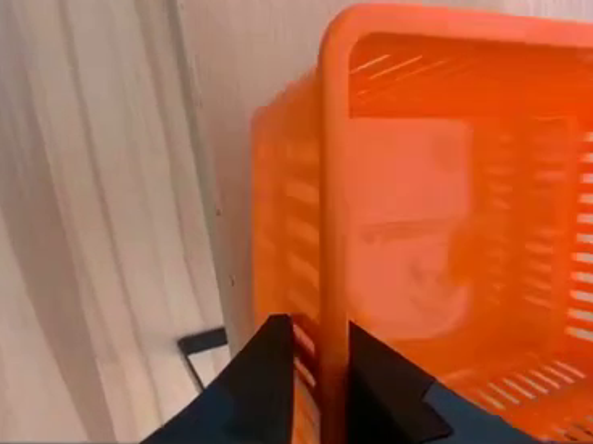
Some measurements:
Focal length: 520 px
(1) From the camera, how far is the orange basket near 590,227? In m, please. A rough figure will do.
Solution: ~0.20 m.
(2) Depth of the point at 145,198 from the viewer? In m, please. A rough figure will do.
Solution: ~0.28 m.
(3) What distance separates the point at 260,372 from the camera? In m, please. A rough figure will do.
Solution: ~0.08 m.
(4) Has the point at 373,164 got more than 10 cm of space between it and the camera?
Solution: Yep.
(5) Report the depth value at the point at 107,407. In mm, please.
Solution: ~287 mm.
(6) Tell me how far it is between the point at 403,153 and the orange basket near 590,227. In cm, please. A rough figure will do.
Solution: ~8 cm.
